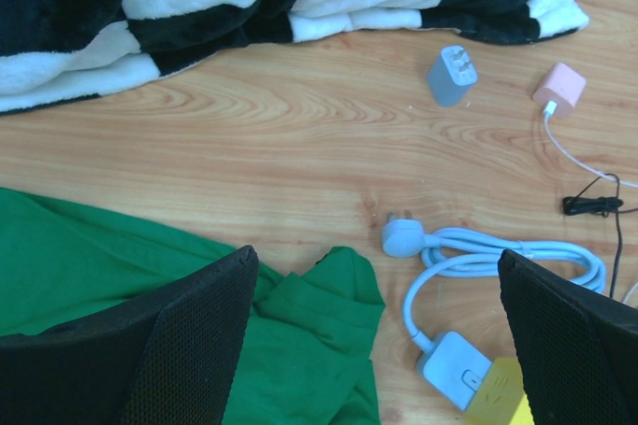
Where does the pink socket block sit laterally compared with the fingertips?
18.9 centimeters to the right
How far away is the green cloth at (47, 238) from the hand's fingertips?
27.5 centimeters
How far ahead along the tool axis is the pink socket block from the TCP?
28.8 centimeters
